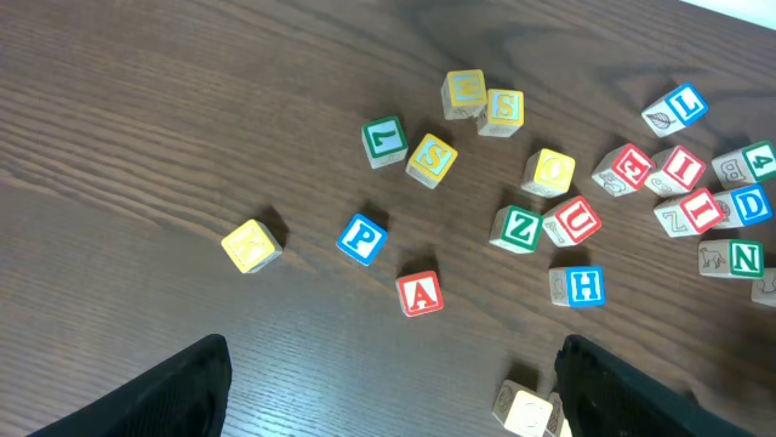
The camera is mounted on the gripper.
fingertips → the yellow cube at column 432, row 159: 0.236 m.
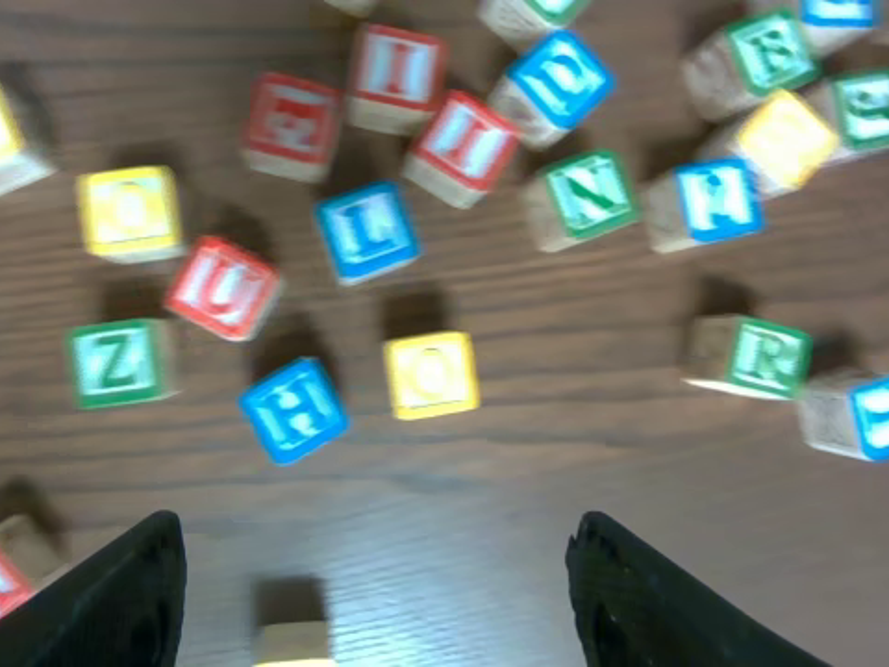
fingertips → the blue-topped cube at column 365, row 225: 0.150 m.
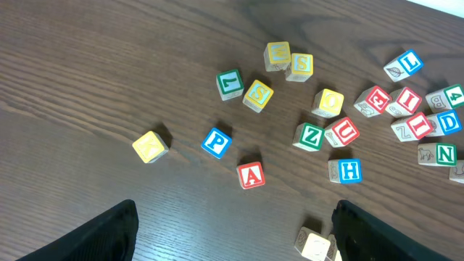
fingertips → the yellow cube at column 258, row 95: 0.236 m.
